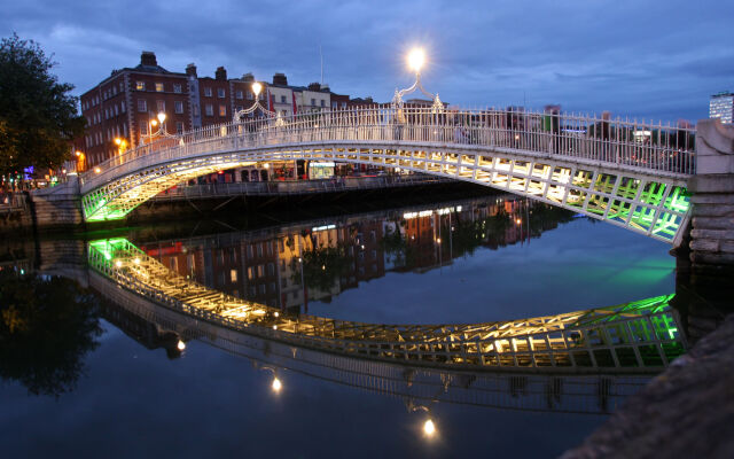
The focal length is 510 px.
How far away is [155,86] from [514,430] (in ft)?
142

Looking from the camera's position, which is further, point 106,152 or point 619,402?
point 106,152

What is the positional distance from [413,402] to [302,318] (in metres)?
4.21

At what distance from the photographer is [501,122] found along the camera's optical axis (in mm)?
11539

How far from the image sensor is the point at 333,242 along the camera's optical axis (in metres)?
19.5

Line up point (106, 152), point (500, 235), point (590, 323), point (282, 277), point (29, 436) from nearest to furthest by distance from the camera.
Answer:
point (29, 436), point (590, 323), point (282, 277), point (500, 235), point (106, 152)

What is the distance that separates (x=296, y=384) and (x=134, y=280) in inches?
367

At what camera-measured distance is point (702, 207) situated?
378 inches

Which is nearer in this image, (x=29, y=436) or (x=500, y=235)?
(x=29, y=436)

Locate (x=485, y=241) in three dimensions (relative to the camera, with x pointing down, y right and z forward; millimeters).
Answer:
(423, 4168, 17984)

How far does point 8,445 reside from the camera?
5.44 meters

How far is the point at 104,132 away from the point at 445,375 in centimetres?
4692

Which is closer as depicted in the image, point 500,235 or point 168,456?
point 168,456

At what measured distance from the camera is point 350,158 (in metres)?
14.6

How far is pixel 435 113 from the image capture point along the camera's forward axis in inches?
496

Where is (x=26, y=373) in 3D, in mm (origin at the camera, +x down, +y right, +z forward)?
(2144, -5065, 7629)

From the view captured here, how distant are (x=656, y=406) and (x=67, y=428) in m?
5.95

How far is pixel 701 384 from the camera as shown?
307 centimetres

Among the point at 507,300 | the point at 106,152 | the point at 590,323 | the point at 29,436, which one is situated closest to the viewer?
the point at 29,436

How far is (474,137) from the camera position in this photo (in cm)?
1206

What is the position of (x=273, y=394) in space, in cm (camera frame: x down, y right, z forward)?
(199, -113, 619)

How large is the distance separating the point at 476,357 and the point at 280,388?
8.58ft

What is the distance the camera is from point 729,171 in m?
9.35
